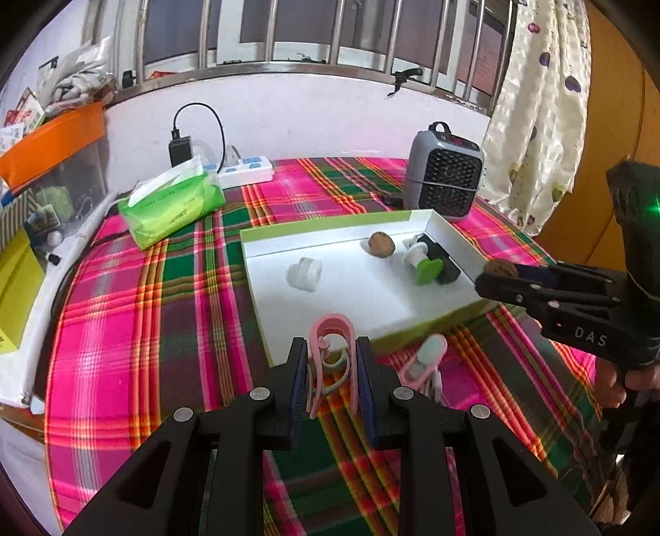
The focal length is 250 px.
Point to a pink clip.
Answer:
[332, 346]

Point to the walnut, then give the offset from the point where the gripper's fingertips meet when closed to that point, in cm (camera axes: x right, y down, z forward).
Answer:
(500, 269), offset (12.6, -4.3, 2.7)

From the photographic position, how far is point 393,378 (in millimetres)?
86

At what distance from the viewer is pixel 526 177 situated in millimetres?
593

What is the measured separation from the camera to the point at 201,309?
0.204m

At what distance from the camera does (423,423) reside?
0.060 meters

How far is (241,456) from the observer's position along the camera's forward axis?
49 millimetres

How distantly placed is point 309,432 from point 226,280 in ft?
0.510

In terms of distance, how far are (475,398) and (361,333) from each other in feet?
0.371

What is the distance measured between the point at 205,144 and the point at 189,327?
433 mm

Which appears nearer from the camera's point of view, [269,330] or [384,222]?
[269,330]

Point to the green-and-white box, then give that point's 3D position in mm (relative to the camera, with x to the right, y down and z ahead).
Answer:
[363,289], at (32, 8, 239)

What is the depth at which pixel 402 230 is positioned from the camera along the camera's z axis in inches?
12.16

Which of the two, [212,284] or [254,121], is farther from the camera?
[254,121]

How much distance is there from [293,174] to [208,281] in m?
0.287

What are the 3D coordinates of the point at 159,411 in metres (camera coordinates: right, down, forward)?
(-0.123, 0.094, 0.135)

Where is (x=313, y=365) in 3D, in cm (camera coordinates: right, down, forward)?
(-0.8, 4.0, 11.4)

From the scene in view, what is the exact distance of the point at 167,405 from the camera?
140 mm

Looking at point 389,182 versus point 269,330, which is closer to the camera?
point 269,330

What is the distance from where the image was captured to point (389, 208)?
36.5 cm
